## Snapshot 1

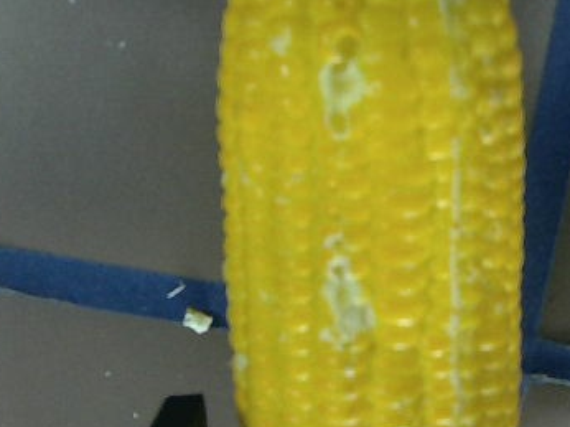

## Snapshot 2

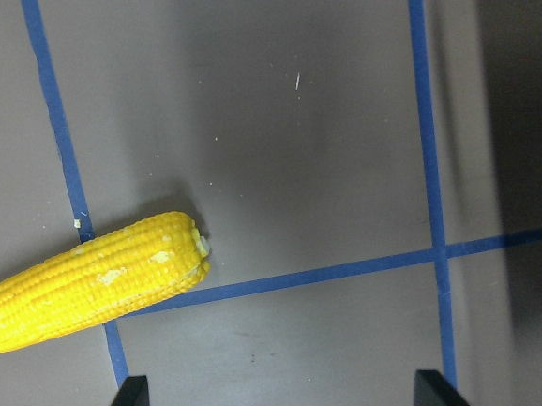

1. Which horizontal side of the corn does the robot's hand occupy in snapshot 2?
Right.
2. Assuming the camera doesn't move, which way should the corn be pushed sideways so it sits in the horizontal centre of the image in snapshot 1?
Left.
